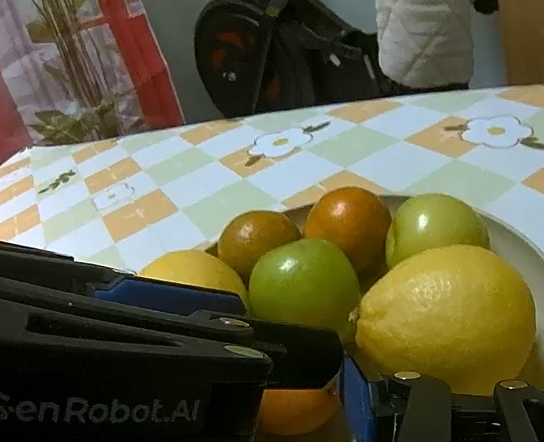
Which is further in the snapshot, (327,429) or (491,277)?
(327,429)

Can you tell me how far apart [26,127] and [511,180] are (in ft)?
3.234

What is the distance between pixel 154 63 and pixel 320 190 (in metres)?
0.942

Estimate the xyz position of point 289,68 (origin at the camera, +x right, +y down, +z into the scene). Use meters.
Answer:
(0.045, -0.391, 1.212)

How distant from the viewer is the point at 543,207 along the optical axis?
0.247 meters

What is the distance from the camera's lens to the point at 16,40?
2.930 feet

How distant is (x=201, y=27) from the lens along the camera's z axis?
134.6 centimetres

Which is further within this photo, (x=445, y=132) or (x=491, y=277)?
(x=445, y=132)

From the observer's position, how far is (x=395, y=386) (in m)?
0.099

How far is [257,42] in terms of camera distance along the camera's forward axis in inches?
47.51

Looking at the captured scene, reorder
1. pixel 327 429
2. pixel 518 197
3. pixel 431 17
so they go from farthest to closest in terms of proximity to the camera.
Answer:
pixel 431 17 → pixel 518 197 → pixel 327 429

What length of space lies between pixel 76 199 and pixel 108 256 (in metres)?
0.132

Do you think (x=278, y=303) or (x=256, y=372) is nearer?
(x=256, y=372)

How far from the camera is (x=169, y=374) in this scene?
6.8cm

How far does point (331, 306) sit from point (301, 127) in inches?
10.62

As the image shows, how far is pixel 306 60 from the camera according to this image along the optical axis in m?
1.184

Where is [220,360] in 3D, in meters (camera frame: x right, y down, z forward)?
(-0.008, 0.022, 0.075)

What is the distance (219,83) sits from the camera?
142.6 cm

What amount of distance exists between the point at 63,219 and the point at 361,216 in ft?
0.975

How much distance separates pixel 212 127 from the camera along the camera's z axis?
489mm

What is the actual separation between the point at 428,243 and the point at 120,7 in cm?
107.6

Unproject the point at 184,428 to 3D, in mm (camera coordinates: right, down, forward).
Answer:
(-14, 33, 72)

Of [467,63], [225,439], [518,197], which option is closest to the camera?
[225,439]
